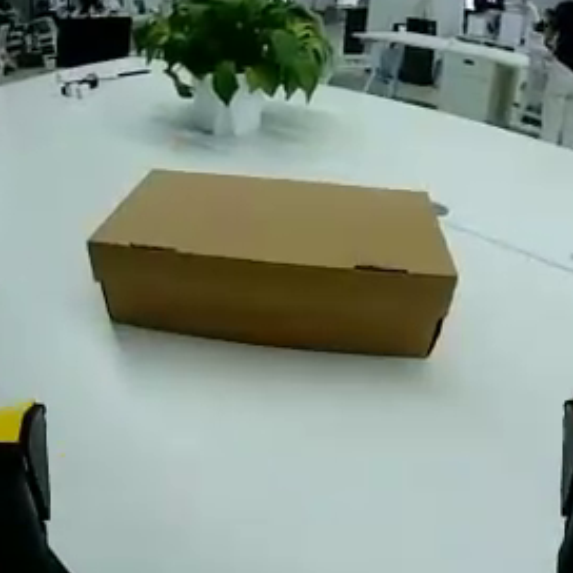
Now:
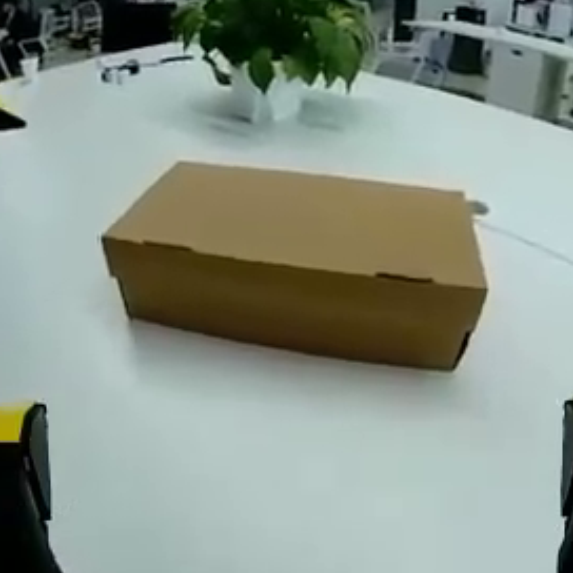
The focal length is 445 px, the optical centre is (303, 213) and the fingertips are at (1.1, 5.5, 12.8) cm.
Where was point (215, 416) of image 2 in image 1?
[206, 410]
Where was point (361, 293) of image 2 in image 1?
[339, 287]
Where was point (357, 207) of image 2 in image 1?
[330, 208]
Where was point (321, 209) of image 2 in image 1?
[296, 210]
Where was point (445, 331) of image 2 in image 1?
[419, 320]
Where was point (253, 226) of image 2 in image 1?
[234, 227]
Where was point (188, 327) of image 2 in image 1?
[171, 328]
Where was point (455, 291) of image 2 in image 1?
[428, 279]
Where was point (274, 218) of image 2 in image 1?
[253, 219]
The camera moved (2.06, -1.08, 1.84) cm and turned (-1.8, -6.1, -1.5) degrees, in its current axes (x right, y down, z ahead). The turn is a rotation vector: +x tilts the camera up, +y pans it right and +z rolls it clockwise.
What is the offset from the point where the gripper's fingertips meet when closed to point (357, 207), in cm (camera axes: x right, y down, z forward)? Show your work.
In image 1: (330, 208)
Lens distortion: small
Corrected for the turn = (330, 208) rotated by (1.8, 6.1, 1.5) degrees = (378, 195)
Shift in x = 378 - 357 = 21 px
Pixels from centre = 378 - 303 = 75 px
Depth = (focal length * move right - pixels from centre * move ahead) / shift = (445 * 2.06 - 75 * 1.84) / 21 = (916.7 - 138) / 21 = 778.7 / 21 = 37.1 cm
Right of the camera = (x - centre x) * depth / focal length = (357 - 303) * 37.1 / 445 = 4.5 cm
Down from the camera = (y - centre y) * depth / focal length = (207 - 213) * 37.1 / 445 = -0.5 cm
From the fingertips = (right, down, depth) - fingertips = (4.5, -0.5, 37.1) - (1.1, 5.5, 12.8) = (3.4, -6.0, 24.3) cm
Would closing now pinch that exact spot? no
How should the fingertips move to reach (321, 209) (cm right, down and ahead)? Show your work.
In image 1: (296, 210)
Lens distortion: small
Corrected for the turn = (296, 210) rotated by (1.8, 6.1, 1.5) degrees = (344, 196)
Shift in x = 344 - 321 = 23 px
Pixels from centre = 344 - 303 = 41 px
Depth = (focal length * move right - pixels from centre * move ahead) / shift = (445 * 2.06 - 41 * 1.84) / 23 = (916.7 - 75.44) / 23 = 841.26 / 23 = 36.6 cm
Right of the camera = (x - centre x) * depth / focal length = (321 - 303) * 36.6 / 445 = 1.5 cm
Down from the camera = (y - centre y) * depth / focal length = (209 - 213) * 36.6 / 445 = -0.3 cm
From the fingertips = (right, down, depth) - fingertips = (1.5, -0.3, 36.6) - (1.1, 5.5, 12.8) = (0.4, -5.8, 23.8) cm
Would closing now pinch that exact spot? no
